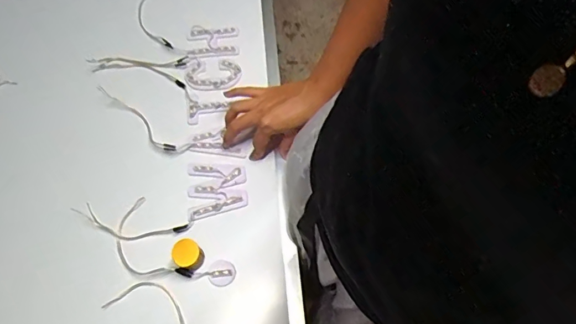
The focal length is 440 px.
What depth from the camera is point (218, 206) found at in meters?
0.603

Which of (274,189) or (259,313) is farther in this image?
(274,189)

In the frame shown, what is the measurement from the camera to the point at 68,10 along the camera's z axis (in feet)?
2.667

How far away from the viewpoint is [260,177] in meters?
0.621

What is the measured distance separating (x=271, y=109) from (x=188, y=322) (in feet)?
0.925

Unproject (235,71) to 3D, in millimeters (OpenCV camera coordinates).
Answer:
(-80, -140, 673)

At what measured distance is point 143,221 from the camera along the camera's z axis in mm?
598

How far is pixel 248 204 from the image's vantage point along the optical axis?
1.982 ft

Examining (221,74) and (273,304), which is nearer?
(273,304)

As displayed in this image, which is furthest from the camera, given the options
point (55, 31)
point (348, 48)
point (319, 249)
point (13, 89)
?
point (55, 31)

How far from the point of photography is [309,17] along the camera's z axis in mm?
1671

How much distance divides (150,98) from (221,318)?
39.8 centimetres

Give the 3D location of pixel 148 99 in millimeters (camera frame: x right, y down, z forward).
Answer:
(-241, -108, 758)

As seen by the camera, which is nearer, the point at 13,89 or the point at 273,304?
the point at 273,304

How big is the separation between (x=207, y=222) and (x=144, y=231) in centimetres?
8.6

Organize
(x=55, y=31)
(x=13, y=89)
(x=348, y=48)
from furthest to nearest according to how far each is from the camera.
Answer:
(x=55, y=31)
(x=13, y=89)
(x=348, y=48)

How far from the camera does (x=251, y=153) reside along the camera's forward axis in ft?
2.065

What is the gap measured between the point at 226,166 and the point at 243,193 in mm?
47

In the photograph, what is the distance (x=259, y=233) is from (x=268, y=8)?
0.372 meters

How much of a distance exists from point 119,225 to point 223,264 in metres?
0.149

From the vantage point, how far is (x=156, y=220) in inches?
23.45

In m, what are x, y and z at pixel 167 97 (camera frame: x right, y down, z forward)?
(-0.212, -0.114, 0.773)

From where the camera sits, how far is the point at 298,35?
1659mm
